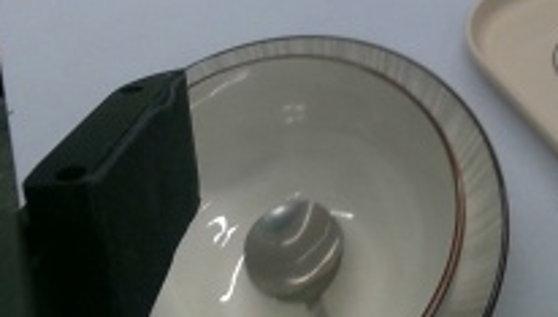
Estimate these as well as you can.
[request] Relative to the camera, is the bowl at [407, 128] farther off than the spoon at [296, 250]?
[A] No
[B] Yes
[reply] [A] No
